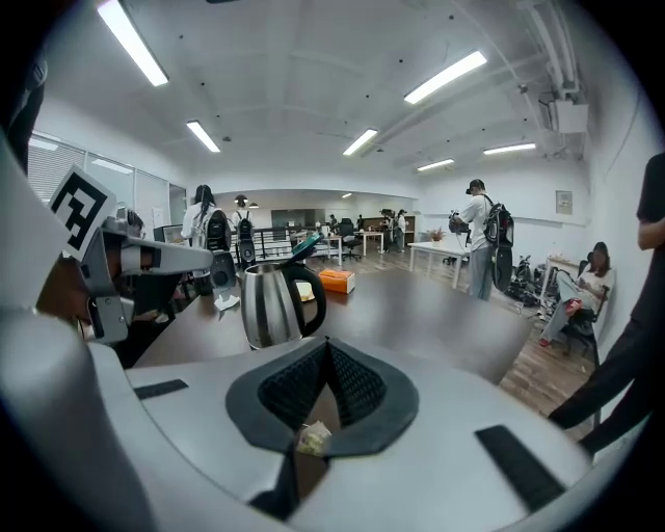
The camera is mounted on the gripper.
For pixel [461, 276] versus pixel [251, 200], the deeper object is pixel [251, 200].
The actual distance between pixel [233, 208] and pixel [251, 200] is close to 0.6 m.
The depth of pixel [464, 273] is 2.8 m.
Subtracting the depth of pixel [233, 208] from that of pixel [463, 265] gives -0.7 m.
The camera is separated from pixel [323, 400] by 0.2 m.
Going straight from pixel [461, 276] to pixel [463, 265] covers 0.9 m.
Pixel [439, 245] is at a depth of 1.9 m.
